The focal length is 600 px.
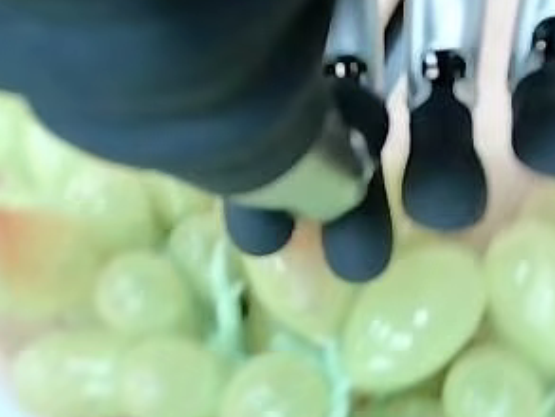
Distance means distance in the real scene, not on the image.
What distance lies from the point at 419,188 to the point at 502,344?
0.041 meters

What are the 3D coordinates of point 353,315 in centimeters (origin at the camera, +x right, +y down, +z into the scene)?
(1.6, 2.2, 12.1)

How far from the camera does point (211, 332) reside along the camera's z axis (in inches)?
5.36

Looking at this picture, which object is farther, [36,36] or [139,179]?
[139,179]

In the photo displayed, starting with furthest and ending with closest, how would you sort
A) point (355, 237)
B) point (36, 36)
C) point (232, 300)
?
point (232, 300) > point (355, 237) > point (36, 36)

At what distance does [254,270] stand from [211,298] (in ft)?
0.043

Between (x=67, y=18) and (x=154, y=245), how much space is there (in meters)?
0.108

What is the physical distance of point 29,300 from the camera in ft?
0.472

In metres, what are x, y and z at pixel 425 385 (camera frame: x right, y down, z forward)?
(0.030, 0.036, 0.118)

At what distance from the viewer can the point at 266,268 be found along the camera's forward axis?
0.132 m

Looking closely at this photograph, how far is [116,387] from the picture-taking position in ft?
0.436

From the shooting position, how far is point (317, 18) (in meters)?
0.064

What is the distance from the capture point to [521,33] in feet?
0.347

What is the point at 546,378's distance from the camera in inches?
4.40

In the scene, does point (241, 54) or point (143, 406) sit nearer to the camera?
point (241, 54)

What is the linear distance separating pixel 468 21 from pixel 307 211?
50mm

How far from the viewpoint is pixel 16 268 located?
141mm

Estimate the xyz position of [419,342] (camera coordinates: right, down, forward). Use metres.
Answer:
(0.028, 0.026, 0.113)

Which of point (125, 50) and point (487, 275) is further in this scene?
point (487, 275)

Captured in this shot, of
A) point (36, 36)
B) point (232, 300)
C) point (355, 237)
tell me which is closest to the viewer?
point (36, 36)

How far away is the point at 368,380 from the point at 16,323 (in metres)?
0.093

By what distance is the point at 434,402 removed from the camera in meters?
0.117
